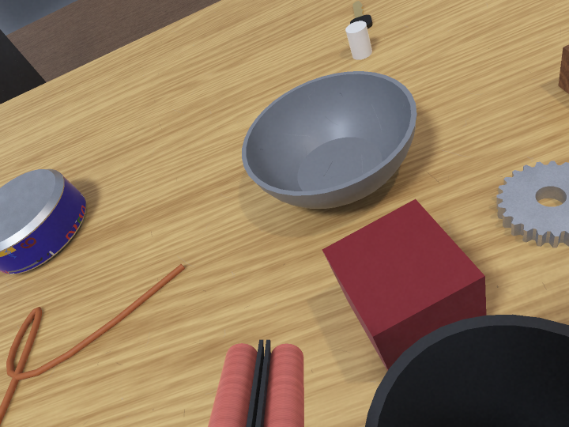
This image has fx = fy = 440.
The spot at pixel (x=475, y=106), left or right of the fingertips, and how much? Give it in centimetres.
12.1 centimetres to the right.

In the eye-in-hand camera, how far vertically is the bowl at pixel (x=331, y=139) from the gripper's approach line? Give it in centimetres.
2.3 centimetres up.

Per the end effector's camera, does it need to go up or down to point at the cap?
Up.

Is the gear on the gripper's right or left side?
Right.

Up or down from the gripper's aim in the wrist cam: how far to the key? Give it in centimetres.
11.4 centimetres up.

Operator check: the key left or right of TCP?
Right.

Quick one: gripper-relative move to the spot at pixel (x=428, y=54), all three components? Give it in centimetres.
10.5 centimetres to the right; 7.9 centimetres up; 26.5 centimetres forward.

